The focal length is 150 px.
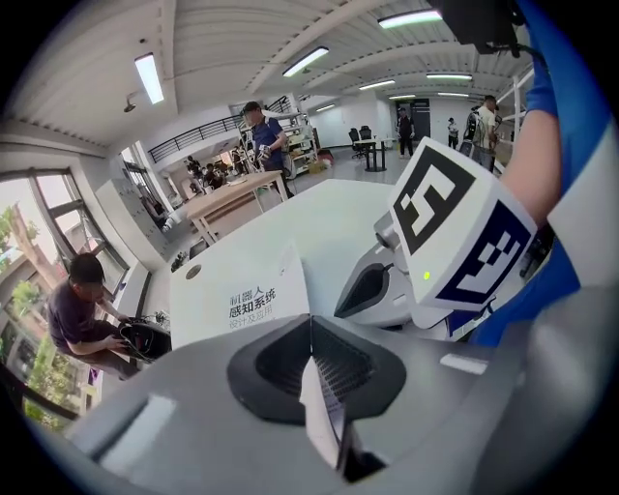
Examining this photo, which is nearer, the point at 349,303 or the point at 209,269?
the point at 349,303

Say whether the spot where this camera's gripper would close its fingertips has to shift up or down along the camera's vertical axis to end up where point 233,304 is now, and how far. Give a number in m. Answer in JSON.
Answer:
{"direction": "down", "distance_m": 0.055}

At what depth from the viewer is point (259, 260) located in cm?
32.9

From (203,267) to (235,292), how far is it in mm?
189

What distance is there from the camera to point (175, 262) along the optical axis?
1.903 metres

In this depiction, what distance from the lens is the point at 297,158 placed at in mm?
4045

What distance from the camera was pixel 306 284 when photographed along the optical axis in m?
0.244

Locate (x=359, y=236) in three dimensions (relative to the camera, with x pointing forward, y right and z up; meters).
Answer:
(0.318, 0.115, 0.020)

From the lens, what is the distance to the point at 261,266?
1.017 ft

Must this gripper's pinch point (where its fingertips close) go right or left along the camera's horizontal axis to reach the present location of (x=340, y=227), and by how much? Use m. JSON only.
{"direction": "right", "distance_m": 0.074}

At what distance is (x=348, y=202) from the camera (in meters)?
0.462

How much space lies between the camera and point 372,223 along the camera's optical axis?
344 millimetres

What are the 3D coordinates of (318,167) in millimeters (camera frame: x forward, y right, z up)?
(4193, 324, 2393)

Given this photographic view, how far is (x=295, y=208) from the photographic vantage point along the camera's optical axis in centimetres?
51.7

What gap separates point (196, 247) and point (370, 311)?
2.617m

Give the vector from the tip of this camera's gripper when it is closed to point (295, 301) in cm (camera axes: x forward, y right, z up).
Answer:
(11.1, -2.8, -3.5)

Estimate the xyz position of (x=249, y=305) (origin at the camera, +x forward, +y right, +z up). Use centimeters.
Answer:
(23.0, -10.1, -10.5)

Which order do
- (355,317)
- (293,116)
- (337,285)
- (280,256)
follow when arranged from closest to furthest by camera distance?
(355,317)
(337,285)
(280,256)
(293,116)

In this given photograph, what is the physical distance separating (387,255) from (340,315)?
85 mm

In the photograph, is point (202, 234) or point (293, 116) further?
point (293, 116)

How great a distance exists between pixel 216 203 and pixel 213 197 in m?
0.257

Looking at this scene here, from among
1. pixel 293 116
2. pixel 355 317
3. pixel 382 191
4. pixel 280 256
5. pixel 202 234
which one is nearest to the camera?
pixel 355 317

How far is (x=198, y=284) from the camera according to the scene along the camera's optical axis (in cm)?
31.1

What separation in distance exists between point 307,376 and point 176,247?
11.954 ft

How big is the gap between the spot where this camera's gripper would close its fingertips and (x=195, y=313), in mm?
287

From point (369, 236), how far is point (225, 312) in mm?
328

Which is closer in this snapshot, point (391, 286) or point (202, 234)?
point (391, 286)
